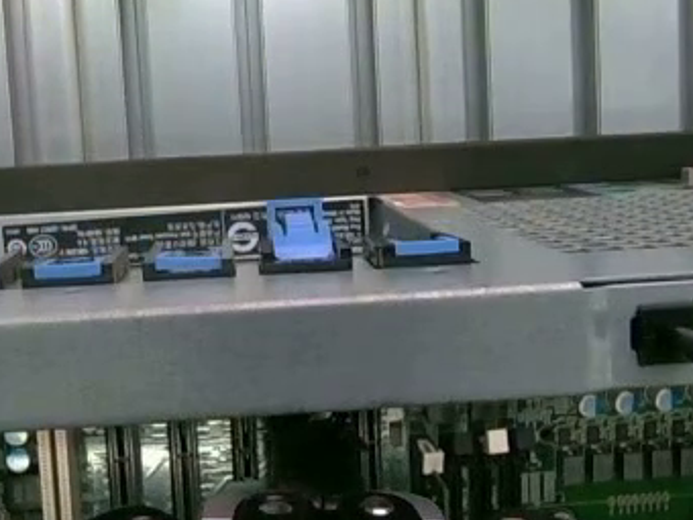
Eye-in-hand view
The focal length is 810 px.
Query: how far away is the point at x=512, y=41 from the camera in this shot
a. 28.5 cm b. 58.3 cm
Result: a. 28.5 cm
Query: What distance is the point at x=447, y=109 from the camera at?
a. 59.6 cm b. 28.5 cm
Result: b. 28.5 cm
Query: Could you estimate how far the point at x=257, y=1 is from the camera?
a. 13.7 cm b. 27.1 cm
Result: b. 27.1 cm
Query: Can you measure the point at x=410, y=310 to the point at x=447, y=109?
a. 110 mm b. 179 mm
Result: b. 179 mm
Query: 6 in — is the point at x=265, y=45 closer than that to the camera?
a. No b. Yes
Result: a. No
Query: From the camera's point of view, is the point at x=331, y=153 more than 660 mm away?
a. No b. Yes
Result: a. No
